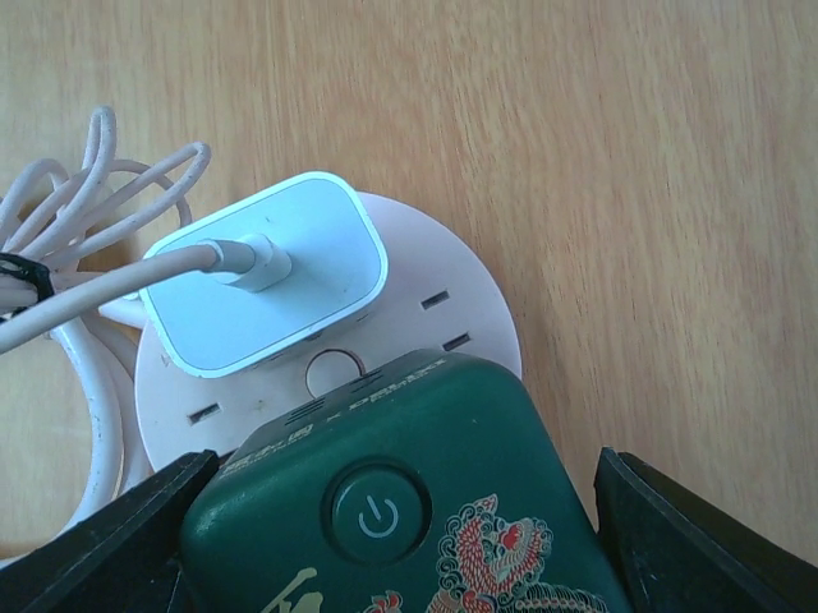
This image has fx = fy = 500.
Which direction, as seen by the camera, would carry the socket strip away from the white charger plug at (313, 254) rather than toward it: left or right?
Right
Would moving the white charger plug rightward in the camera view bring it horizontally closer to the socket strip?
Yes
